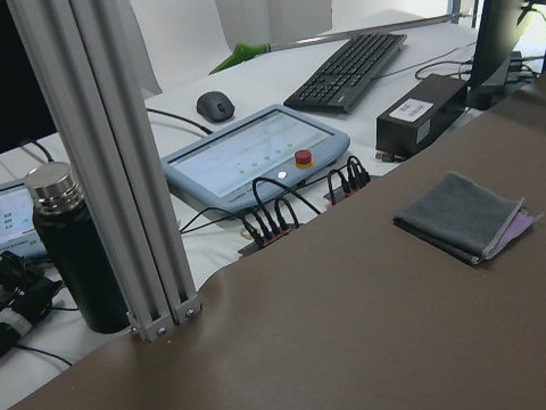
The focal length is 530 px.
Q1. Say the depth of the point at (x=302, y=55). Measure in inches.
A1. about 54.6 in

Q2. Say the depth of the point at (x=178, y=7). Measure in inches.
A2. about 78.0 in

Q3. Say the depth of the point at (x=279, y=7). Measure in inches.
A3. about 96.6 in

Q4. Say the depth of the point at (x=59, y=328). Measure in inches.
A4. about 27.5 in

